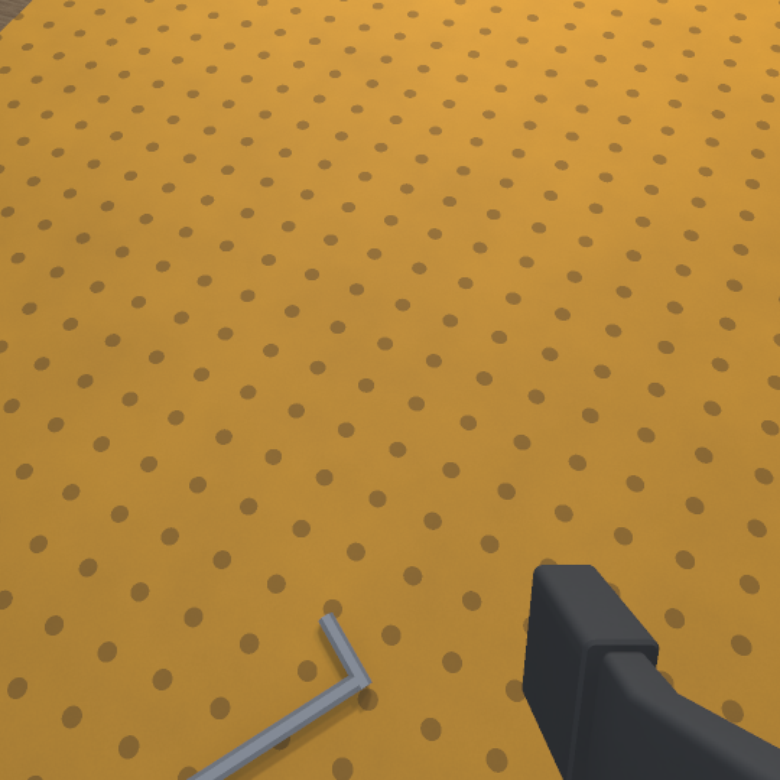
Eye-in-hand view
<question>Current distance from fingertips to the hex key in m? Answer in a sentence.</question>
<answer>The distance from the fingertips to the hex key is 0.104 m.</answer>
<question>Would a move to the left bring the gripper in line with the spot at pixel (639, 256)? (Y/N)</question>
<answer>N</answer>
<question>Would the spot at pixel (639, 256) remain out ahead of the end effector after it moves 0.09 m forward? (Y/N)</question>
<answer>Y</answer>
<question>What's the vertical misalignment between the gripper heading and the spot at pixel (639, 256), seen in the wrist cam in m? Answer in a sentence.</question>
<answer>In the eye-in-hand camera, the up/down gap between the gripper's aim and the spot at pixel (639, 256) is 0.052 m up.</answer>
